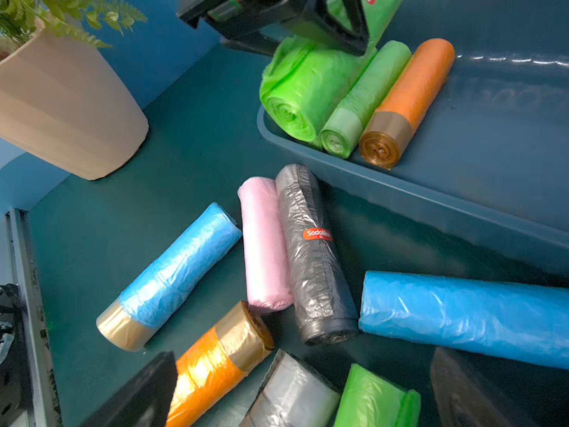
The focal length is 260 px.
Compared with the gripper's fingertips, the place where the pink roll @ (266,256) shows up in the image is higher.
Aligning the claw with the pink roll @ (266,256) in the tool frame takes 3 cm to the left and 4 cm down.
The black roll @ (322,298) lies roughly 10 cm from the fingertips.
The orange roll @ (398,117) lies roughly 23 cm from the fingertips.
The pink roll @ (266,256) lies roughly 15 cm from the fingertips.
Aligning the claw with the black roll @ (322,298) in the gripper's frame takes 2 cm to the right and 4 cm down.
